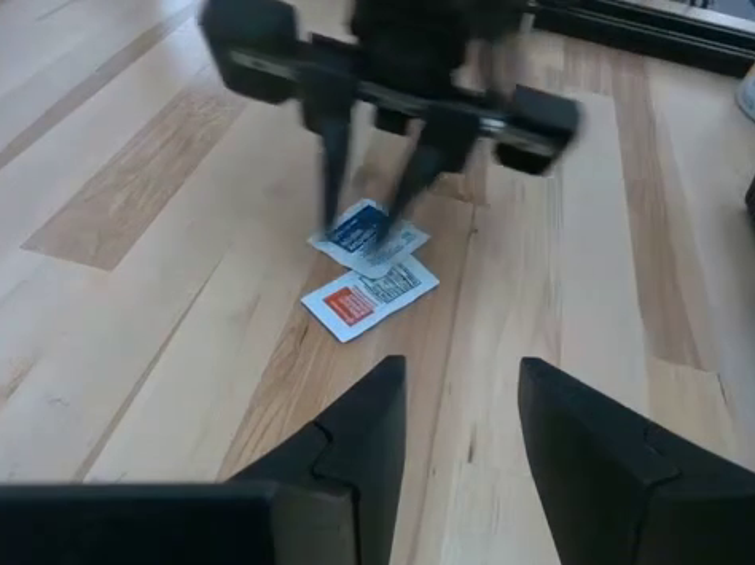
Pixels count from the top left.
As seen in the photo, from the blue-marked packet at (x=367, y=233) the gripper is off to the right.
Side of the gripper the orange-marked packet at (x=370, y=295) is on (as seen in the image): left
